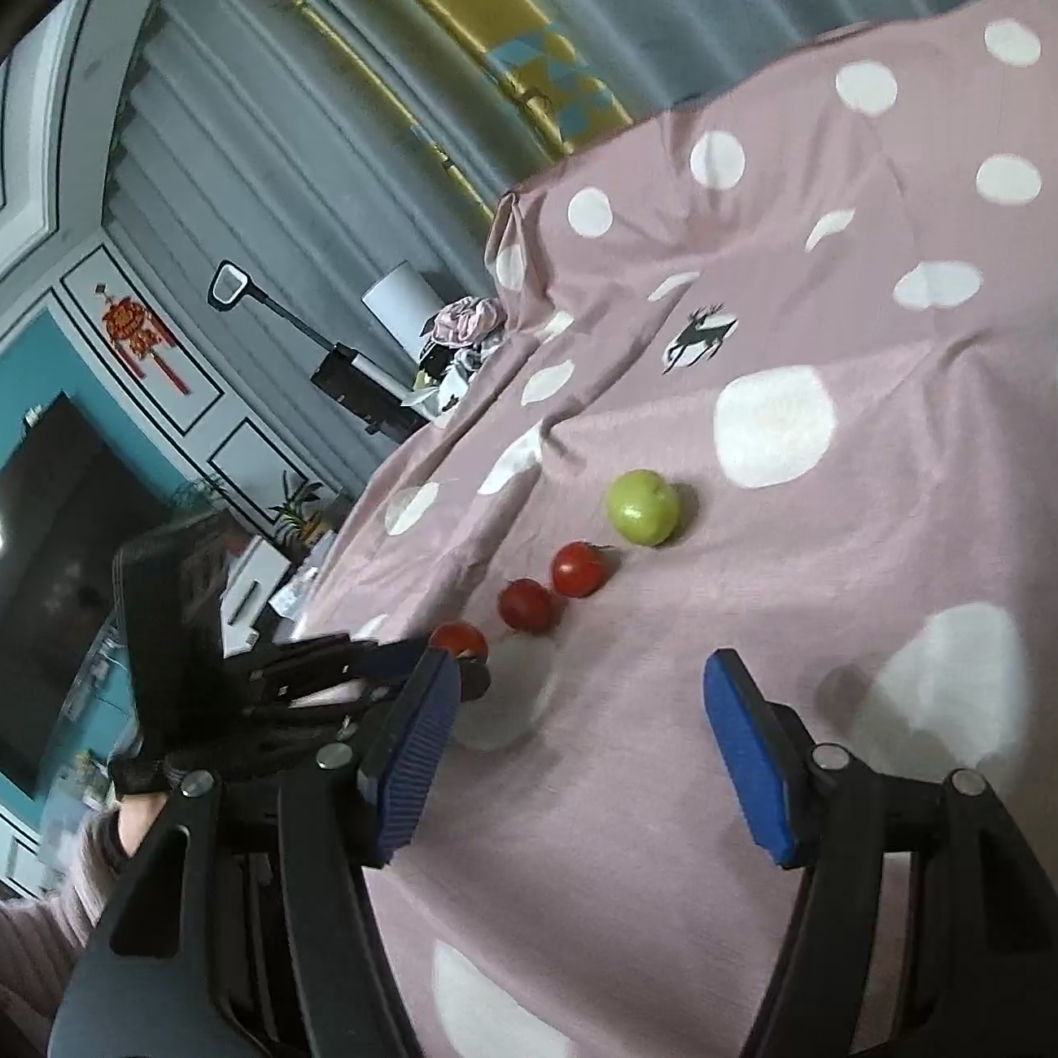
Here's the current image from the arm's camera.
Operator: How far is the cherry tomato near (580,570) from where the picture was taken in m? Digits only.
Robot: 0.248
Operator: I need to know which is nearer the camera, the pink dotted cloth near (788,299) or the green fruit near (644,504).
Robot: green fruit
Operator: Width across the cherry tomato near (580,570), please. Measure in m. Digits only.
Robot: 0.028
